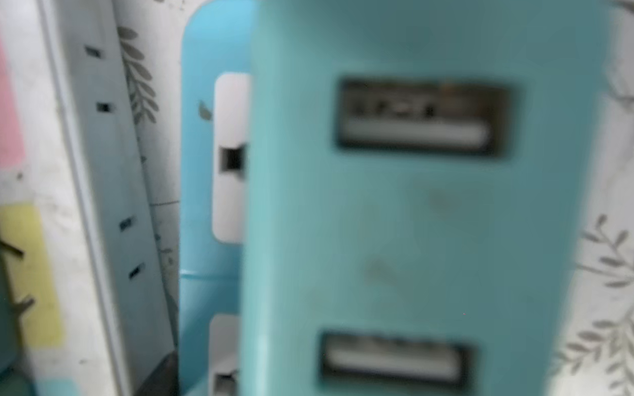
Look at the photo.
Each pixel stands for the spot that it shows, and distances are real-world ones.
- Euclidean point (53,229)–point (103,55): 44 millimetres
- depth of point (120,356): 82 millimetres
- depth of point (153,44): 95 millimetres
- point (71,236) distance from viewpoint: 76 millimetres
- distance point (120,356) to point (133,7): 90 millimetres
